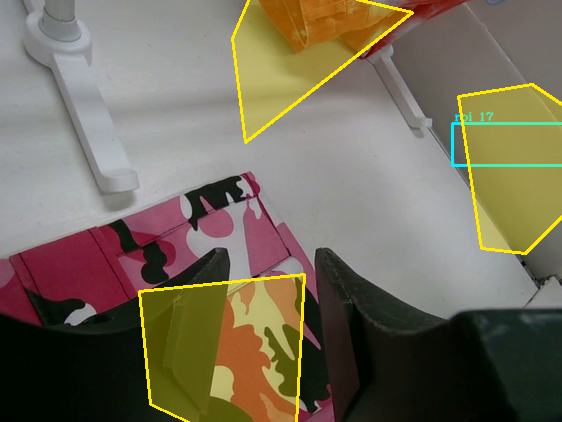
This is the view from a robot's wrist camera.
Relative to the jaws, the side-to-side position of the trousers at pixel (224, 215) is 4.9 cm to the left.
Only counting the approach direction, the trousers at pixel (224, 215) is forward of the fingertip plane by 12.5 cm.
